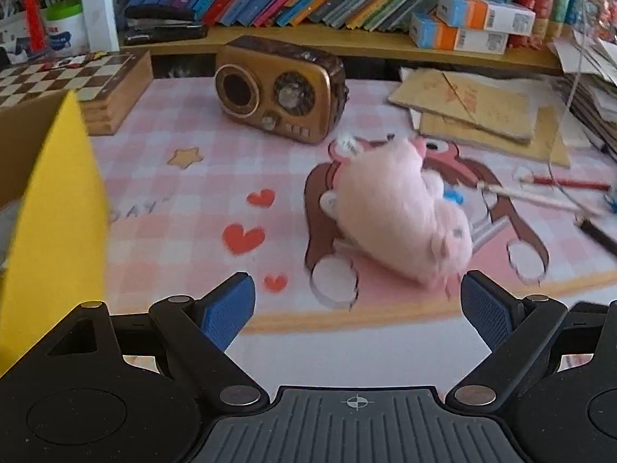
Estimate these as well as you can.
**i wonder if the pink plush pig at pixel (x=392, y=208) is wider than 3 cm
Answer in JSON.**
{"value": true}

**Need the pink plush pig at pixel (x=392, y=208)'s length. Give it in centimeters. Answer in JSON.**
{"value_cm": 10.9}

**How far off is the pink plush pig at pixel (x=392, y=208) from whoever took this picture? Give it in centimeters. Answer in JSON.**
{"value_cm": 26.4}

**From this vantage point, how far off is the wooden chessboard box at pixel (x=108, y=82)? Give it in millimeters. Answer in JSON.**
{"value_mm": 391}

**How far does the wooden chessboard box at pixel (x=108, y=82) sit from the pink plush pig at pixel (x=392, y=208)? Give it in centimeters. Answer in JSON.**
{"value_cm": 36.3}

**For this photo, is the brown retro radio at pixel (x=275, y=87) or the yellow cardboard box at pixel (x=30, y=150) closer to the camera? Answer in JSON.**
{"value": "yellow cardboard box"}

